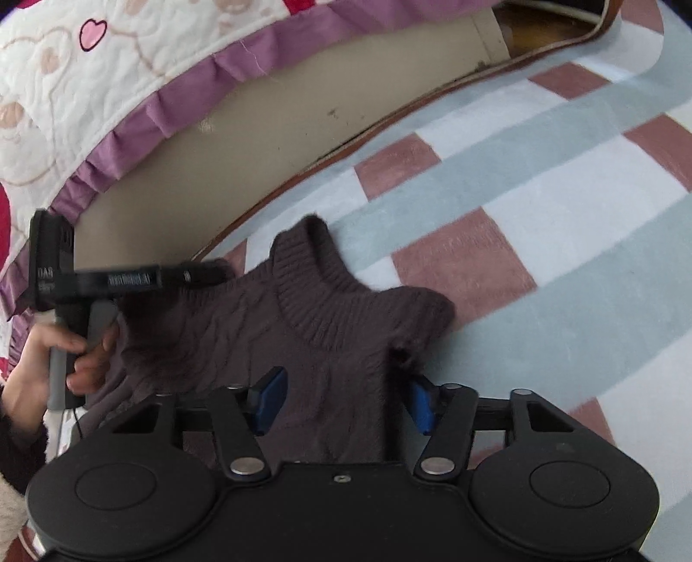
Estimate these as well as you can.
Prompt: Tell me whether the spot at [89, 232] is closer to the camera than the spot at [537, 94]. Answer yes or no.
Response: no

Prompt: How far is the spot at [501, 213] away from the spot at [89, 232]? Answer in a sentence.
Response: The distance is about 0.460 m.

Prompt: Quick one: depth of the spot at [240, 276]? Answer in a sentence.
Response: It's about 0.299 m away.

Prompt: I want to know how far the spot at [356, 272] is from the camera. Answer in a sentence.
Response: That's 0.215 m.

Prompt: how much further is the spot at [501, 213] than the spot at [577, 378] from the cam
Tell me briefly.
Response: Estimated 0.065 m.

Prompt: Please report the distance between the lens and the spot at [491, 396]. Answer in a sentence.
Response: The depth is 0.130 m.

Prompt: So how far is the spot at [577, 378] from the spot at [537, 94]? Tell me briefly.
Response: approx 0.242 m

